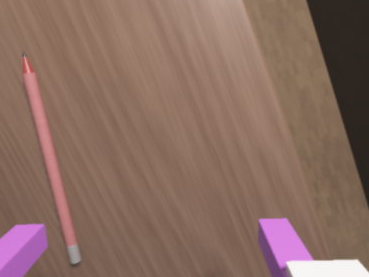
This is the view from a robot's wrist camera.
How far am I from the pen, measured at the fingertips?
4.0 inches.
